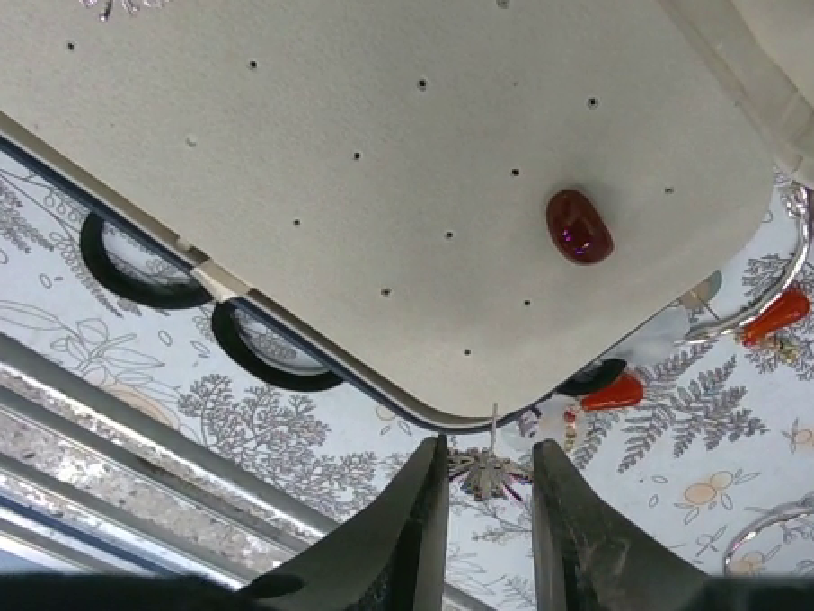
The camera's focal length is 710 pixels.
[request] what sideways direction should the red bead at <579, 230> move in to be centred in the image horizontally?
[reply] left
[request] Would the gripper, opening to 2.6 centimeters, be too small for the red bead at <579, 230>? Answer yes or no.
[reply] No.
